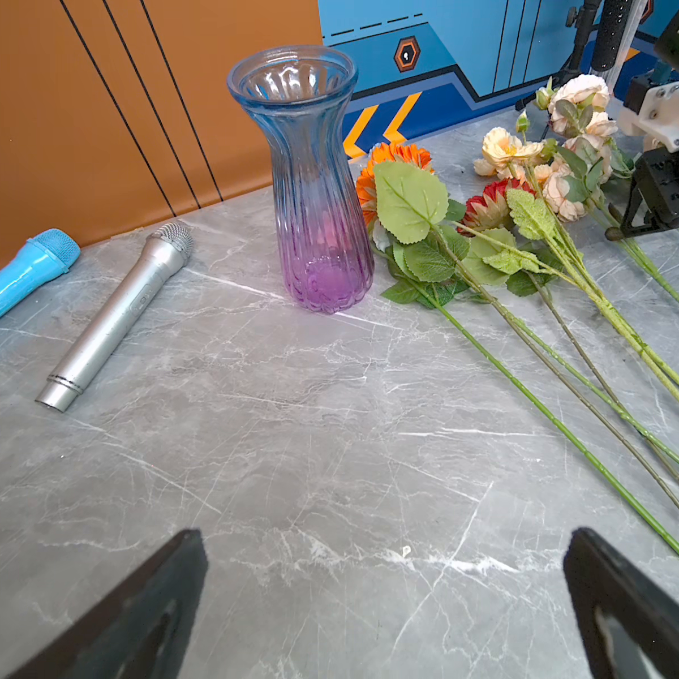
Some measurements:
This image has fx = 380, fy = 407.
Advance the TCP 100 mm along its approach direction: would it remain short of the vase seen at (292, 86)?
Answer:
Yes
Which way should the end effector shift to line up with the vase seen at (292, 86), left or right?
Answer:
Left
How should the TCP move vertically in its camera image, up or down, to point straight at the vase seen at (292, 86)?
Answer:
Up
